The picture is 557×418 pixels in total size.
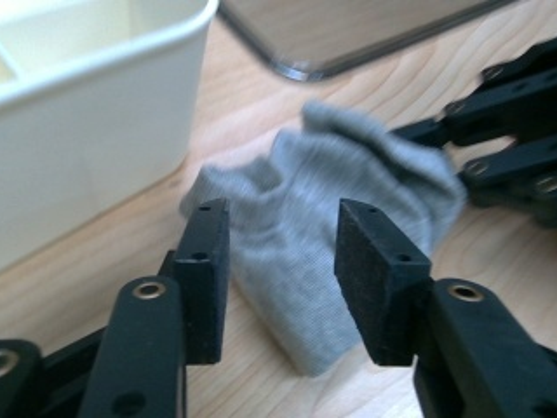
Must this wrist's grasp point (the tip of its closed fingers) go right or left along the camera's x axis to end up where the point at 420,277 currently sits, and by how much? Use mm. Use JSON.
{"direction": "right", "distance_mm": 26}

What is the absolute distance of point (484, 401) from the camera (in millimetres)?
51

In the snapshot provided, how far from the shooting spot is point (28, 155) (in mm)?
92

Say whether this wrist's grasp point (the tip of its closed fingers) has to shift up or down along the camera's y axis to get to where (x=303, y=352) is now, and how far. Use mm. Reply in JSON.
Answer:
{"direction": "down", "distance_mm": 42}

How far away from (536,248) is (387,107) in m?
0.11

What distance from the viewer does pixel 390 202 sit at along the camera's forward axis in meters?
0.15

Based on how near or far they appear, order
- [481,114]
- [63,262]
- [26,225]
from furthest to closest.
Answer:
[481,114] → [63,262] → [26,225]

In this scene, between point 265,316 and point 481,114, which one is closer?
point 265,316

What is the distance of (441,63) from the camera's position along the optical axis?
0.857 feet

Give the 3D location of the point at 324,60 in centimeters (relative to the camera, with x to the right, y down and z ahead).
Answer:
(2.7, -9.0, 23.2)

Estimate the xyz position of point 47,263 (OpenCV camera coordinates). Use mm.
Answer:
(-86, 20, 134)

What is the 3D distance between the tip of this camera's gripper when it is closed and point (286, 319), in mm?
35

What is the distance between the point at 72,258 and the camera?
0.14 metres

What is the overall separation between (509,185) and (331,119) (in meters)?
0.07

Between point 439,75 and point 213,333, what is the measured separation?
240 mm

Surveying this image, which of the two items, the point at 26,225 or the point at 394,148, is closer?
the point at 26,225

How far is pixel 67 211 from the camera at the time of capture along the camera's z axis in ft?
0.41

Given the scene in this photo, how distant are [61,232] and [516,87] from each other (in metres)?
0.18

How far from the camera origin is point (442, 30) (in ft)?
0.93

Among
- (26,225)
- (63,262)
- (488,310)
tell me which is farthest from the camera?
(63,262)

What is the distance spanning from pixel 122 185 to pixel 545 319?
0.623ft

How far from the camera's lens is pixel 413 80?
0.24m

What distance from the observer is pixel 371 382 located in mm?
143

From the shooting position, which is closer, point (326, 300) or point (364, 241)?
point (364, 241)

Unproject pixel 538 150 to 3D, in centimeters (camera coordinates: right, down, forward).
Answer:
(8.9, -2.0, 13.7)

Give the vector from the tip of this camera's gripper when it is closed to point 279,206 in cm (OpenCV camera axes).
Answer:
(0.0, -0.9, 2.1)

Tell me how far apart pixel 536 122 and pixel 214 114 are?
0.14m
